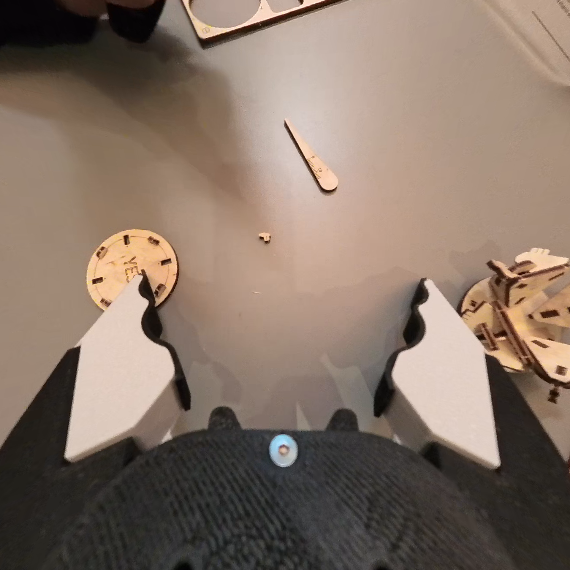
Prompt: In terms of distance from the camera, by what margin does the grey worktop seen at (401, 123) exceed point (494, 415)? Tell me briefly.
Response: By about 0.102 m.

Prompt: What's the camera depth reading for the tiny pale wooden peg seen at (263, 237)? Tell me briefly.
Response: About 0.145 m.

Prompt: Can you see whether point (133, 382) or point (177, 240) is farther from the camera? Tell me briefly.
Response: Point (177, 240) is farther.

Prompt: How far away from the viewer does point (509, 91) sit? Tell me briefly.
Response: 0.166 m or so.

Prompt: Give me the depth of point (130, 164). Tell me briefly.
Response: 0.158 m, roughly.

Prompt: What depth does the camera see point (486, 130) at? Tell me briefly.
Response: About 0.161 m from the camera.

